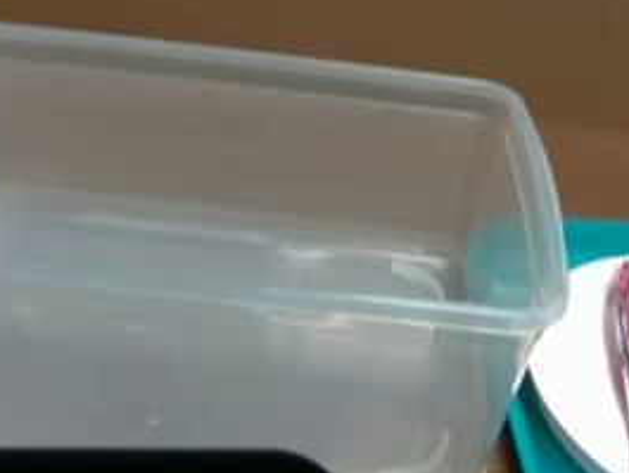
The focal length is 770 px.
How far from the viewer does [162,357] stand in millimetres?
246

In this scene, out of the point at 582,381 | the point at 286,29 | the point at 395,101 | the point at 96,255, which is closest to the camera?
the point at 582,381

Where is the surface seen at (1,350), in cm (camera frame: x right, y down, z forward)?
(-10.1, 3.7, 25.3)

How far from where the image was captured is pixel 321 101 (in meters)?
0.375

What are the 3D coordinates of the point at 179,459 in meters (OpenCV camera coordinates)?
(-0.043, 0.072, 0.246)

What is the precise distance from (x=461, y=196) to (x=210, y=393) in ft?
0.613

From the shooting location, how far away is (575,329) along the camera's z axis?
359mm

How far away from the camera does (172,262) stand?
0.400 m

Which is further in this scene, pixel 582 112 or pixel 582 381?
pixel 582 112

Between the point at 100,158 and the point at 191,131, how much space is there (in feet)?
0.173

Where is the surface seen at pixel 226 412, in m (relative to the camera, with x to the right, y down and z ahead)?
(-0.029, 0.059, 0.257)

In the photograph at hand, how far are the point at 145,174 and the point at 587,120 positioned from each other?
1.192ft

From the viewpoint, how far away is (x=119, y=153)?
40.7 centimetres

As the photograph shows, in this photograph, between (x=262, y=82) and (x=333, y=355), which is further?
(x=262, y=82)

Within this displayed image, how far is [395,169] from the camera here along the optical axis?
38.7 cm

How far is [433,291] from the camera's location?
1.274 ft

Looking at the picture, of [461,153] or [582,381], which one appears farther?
[461,153]

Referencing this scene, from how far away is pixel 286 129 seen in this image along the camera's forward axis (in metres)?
0.387

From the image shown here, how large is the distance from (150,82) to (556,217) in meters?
0.210

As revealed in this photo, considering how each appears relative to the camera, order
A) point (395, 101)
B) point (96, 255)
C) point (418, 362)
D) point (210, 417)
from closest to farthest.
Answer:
point (418, 362)
point (210, 417)
point (395, 101)
point (96, 255)

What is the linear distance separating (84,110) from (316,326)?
22.1 cm

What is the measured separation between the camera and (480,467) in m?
0.263

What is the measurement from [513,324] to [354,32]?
0.416 metres
